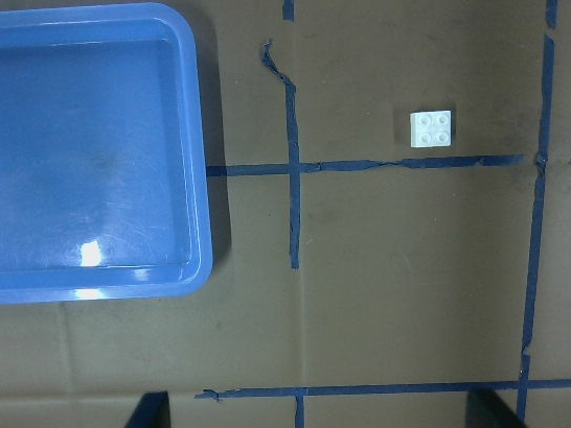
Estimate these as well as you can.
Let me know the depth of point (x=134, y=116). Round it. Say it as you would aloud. forty-six centimetres
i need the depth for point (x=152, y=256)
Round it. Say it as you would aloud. forty-nine centimetres
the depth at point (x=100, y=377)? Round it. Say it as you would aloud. fifty-one centimetres
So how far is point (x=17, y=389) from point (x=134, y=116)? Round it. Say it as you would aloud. thirty-two centimetres
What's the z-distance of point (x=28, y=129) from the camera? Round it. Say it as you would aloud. forty-six centimetres
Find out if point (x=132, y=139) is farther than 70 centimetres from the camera no
